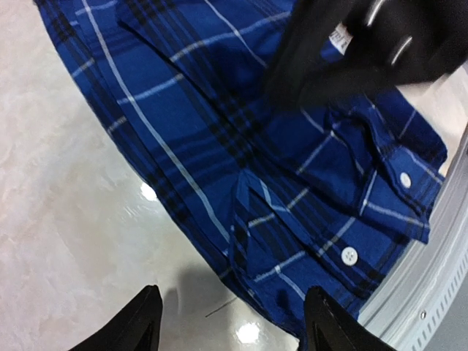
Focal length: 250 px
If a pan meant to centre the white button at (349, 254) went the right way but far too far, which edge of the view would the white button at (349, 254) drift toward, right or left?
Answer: left
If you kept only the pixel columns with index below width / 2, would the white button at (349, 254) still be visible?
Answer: no
